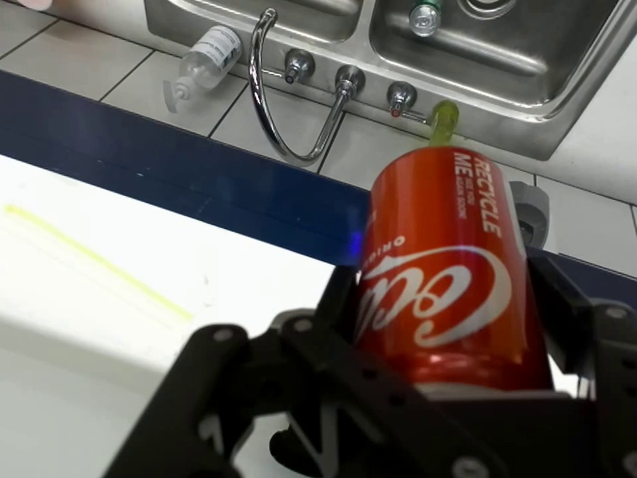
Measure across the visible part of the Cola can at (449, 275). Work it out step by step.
Actual size ≈ 5.2 cm
Opposite edges: (357, 293), (525, 261)
Apparent size = √((525 - 357)² + (293 - 261)²) = 171 px
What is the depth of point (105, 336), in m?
0.451
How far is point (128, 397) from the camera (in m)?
0.516
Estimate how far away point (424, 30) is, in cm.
85.5
